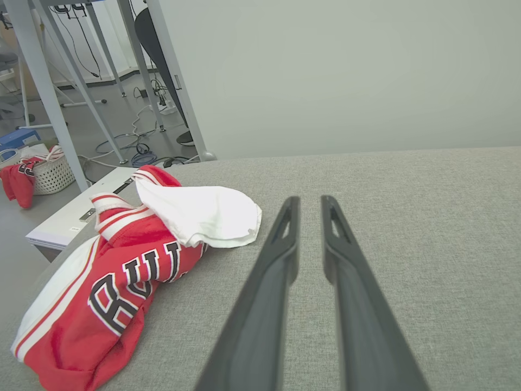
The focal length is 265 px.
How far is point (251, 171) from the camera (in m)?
0.43
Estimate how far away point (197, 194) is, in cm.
28.9
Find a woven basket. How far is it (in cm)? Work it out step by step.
Position in the image: (53, 173)
Opposite edges: (45, 161), (56, 192)
Size in pixels = √((56 - 45)² + (192 - 161)²) = 33 px
Real size ≈ 13.9 cm
Distance from the camera = focal length · real size / size in pixels = 265 · 13.9 / 33 = 111.6 cm
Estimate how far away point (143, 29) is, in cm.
103.2
